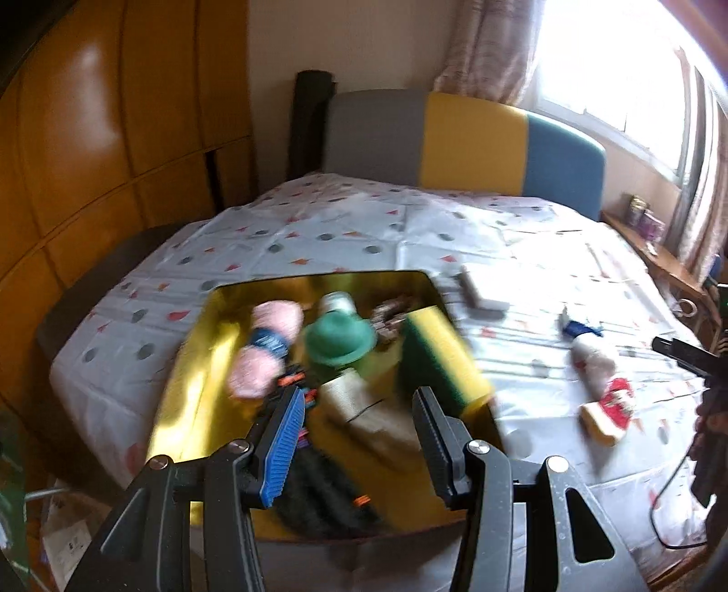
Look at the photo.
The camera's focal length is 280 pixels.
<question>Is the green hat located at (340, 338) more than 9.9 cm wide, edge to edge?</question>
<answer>No.</answer>
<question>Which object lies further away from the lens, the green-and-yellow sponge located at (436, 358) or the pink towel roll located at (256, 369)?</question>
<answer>The pink towel roll.</answer>
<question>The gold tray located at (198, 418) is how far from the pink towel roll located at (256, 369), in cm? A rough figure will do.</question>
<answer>Approximately 9 cm.</answer>
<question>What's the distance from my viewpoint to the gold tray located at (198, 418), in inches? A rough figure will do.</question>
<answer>Approximately 9 in.</answer>
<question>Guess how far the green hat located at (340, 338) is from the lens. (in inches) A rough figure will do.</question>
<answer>Approximately 11 in.</answer>
